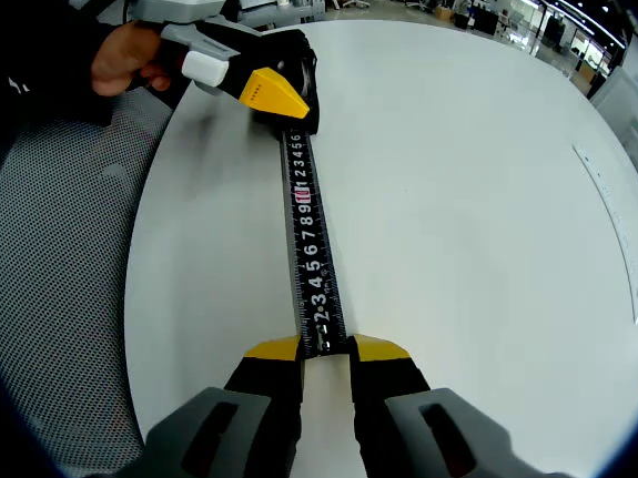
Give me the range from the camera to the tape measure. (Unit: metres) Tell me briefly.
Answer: About 0.112 metres.
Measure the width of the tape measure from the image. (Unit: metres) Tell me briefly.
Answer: Somewhere near 0.022 metres.
